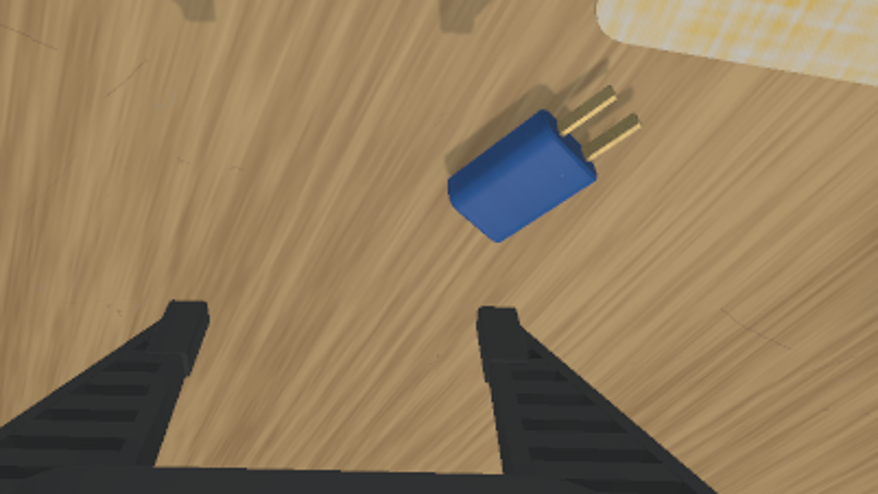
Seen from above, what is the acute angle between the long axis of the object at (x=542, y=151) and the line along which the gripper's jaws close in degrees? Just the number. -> 46
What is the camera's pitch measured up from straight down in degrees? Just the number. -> 42
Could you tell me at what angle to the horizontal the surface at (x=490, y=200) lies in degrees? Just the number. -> 2
